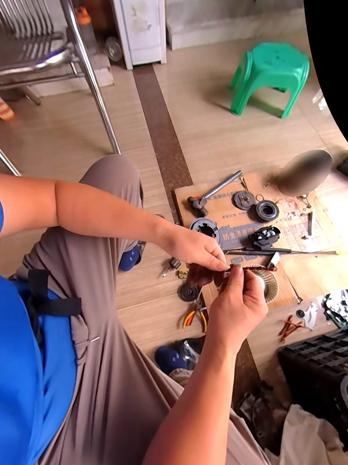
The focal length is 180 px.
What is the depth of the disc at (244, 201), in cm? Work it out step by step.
Edge pixels: (232, 200), (255, 200)
Physical size ~ 11.8 cm
Size in pixels = 255 - 232 = 23 px
Depth = focal length * physical size / size in pixels = 180 * 11.8 / 23 = 92.3 cm
